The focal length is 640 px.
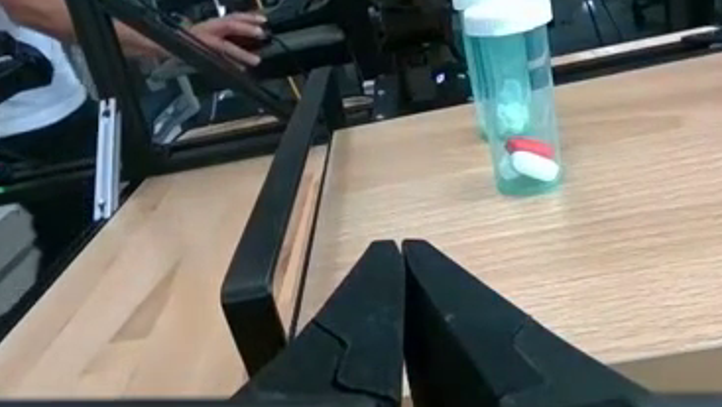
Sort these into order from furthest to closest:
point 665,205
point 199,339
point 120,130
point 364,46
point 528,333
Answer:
point 364,46
point 120,130
point 199,339
point 665,205
point 528,333

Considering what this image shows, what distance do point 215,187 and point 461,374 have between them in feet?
2.169

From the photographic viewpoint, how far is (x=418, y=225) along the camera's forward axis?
22.1 cm

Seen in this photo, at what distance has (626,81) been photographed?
0.293m

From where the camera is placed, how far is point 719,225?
18.0 cm

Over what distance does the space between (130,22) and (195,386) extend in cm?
47.5

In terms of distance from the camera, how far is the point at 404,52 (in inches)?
28.63

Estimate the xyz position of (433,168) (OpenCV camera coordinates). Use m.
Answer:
(0.029, -0.015, 0.258)

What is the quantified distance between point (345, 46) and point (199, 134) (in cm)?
36.2

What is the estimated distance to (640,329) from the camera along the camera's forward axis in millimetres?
157

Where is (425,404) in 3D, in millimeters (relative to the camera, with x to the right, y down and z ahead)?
(9, 27, 89)

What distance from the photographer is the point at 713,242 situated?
0.176 metres

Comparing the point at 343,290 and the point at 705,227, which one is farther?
the point at 705,227

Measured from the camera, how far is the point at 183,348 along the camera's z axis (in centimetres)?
44.1

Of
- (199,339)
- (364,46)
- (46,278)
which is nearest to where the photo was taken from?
(199,339)

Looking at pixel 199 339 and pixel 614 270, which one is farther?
pixel 199 339

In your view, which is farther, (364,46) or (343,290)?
(364,46)

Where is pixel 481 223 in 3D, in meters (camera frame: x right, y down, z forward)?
(0.039, 0.006, 0.212)

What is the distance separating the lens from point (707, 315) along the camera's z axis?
0.155 m

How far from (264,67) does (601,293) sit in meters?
0.988

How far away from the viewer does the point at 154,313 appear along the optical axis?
490 millimetres

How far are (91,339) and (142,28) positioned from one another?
0.388 m

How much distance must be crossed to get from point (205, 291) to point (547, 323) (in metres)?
0.382
